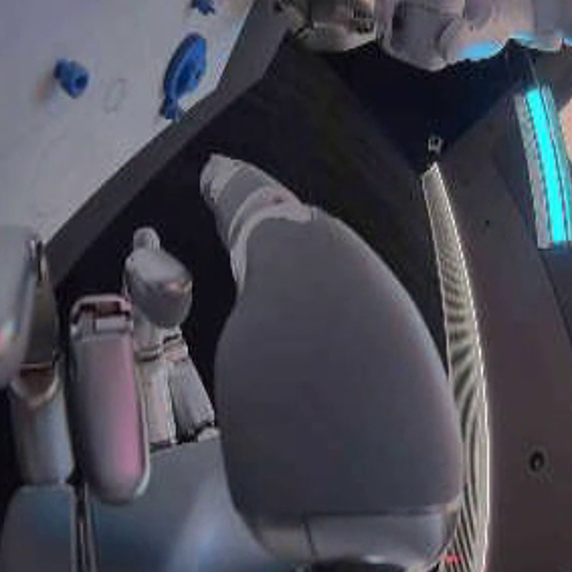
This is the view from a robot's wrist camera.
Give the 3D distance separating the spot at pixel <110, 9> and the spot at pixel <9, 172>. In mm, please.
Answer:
Best guess: 94 mm.
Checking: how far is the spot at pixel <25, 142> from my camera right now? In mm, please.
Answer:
The depth is 91 mm.
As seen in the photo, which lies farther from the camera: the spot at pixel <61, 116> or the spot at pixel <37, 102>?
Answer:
I'd go with the spot at pixel <61, 116>.
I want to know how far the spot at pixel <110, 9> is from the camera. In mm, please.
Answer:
Roughly 95 mm from the viewpoint.
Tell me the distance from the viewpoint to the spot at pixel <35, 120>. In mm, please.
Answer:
That's 90 mm.
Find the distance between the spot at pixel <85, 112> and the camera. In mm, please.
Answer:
I'd estimate 131 mm.
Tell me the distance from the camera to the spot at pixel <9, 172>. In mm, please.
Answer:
Roughly 89 mm.
